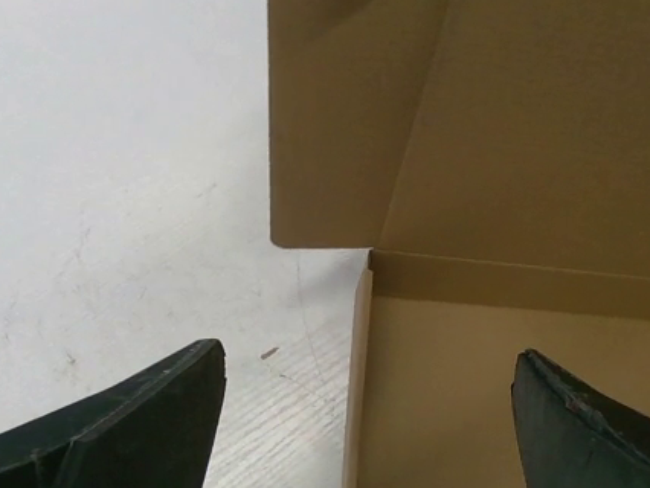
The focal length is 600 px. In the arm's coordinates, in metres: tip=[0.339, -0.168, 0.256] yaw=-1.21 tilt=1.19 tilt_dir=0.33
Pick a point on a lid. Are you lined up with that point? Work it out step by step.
Lid: pixel (614, 96)
Going straight down, the gripper lands at: (352, 430)
Error right in the picture ≈ 0.093 m
Error up in the picture ≈ 0.109 m
Picture right, in the arm's axes = (cos(yaw), sin(yaw)) = (cos(-1.21), sin(-1.21)) = (0.353, -0.936)
Picture up, in the arm's axes = (-sin(yaw), cos(yaw)) = (0.936, 0.353)
Move = error right · picture right + error up · picture up = 0.093 · (0.353, -0.936) + 0.109 · (0.936, 0.353) = (0.135, -0.049) m
Target = tip + move = (0.339, -0.168) + (0.135, -0.049) = (0.474, -0.217) m
Length of the move = √(0.135² + (-0.049)²) = 0.144 m
Lined up (within 0.02 m)? 0.144 ≥ 0.02, so no
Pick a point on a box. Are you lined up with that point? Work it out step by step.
Box: pixel (591, 134)
Going straight down, the gripper lands at: (352, 430)
Error right in the picture ≈ 0.093 m
Error up in the picture ≈ 0.107 m
Picture right, in the arm's axes = (cos(yaw), sin(yaw)) = (cos(-1.21), sin(-1.21)) = (0.353, -0.936)
Picture up, in the arm's axes = (-sin(yaw), cos(yaw)) = (0.936, 0.353)
Move = error right · picture right + error up · picture up = 0.093 · (0.353, -0.936) + 0.107 · (0.936, 0.353) = (0.133, -0.049) m
Target = tip + move = (0.339, -0.168) + (0.133, -0.049) = (0.472, -0.217) m
Length of the move = √(0.133² + (-0.049)²) = 0.142 m
Lined up (within 0.02 m)? 0.142 ≥ 0.02, so no
